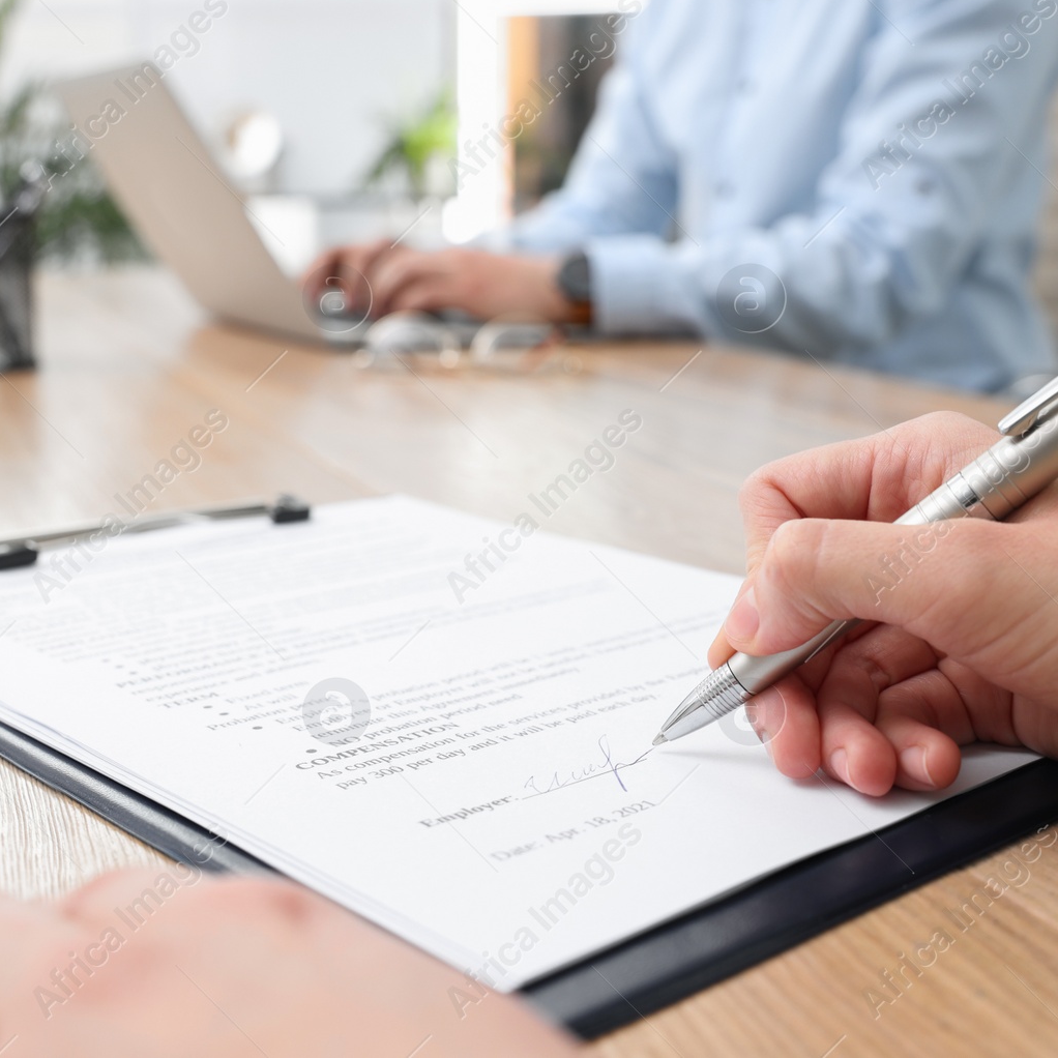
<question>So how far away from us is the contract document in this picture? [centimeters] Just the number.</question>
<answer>37.8</answer>
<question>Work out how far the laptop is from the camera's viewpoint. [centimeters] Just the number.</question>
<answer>97.1</answer>
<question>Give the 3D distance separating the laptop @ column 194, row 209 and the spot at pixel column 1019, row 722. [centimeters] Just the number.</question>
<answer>69.8</answer>
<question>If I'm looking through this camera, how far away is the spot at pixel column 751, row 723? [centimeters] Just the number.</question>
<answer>37.7</answer>
